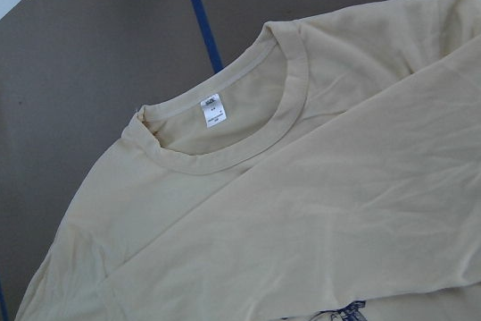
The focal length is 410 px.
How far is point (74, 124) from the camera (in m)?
0.453
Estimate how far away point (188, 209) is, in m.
0.375
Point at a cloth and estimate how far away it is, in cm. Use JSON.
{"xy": [380, 157], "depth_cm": 29.5}
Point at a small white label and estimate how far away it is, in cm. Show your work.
Location: (213, 109)
Edge pixels: (209, 98), (217, 123)
Span in pixels = √((217 − 209)² + (123 − 98)²) = 26 px
Real span ≈ 2.4 cm
Depth = focal length × real span / span in pixels = 410 × 2.4 / 26 = 37.8 cm
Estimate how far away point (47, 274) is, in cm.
46.1
